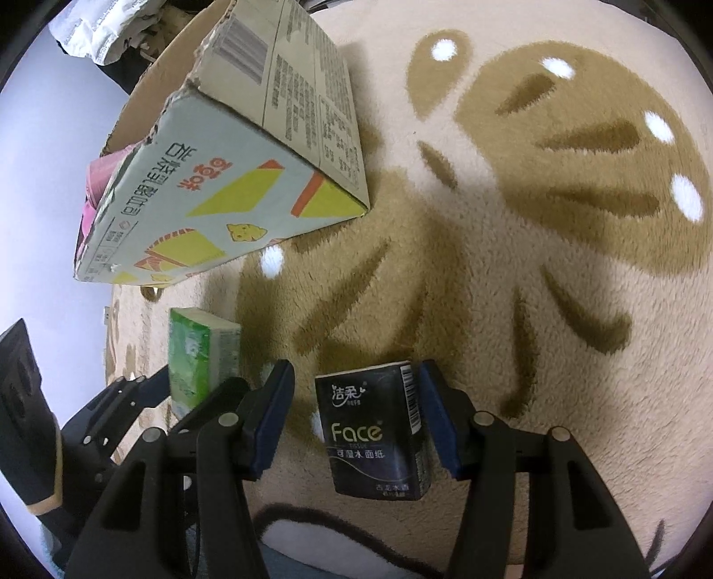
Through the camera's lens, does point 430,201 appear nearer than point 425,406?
No

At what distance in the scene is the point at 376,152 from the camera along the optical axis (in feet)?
0.46

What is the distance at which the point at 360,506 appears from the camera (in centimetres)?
12.4

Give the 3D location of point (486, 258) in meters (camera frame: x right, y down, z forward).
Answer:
(0.055, -0.016, 0.107)

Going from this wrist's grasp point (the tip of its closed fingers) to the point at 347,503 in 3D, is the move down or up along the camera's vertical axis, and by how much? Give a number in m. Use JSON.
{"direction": "down", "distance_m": 0.085}

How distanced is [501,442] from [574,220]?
0.309ft

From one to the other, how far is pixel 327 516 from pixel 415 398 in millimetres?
111

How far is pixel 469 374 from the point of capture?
0.11 m

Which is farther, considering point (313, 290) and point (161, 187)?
point (313, 290)

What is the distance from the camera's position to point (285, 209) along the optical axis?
0.399 feet

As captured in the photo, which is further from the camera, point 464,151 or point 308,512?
point 308,512

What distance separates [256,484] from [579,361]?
217 mm

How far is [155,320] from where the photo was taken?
0.820 feet

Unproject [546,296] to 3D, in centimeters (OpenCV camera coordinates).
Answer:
(7.8, 0.0, 9.3)

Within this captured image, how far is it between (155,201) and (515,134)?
0.17 metres

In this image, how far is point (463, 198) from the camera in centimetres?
11.3

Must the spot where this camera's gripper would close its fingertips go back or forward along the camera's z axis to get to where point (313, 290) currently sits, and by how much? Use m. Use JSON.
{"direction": "forward", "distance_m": 0.020}

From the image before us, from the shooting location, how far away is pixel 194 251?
15.1cm

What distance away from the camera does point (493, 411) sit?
0.10 meters

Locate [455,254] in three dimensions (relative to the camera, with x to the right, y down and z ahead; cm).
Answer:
(4.4, -1.8, 11.4)

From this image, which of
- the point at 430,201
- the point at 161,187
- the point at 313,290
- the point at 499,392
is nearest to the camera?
the point at 161,187

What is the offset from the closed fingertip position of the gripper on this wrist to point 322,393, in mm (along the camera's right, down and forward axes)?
(-15, 6, -16)

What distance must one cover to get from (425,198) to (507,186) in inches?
1.58

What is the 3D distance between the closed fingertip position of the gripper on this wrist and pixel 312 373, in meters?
0.03

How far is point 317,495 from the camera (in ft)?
0.45

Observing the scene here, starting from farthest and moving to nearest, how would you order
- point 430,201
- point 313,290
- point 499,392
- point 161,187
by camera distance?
point 313,290 → point 430,201 → point 499,392 → point 161,187

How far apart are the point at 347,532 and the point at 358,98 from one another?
0.28 metres
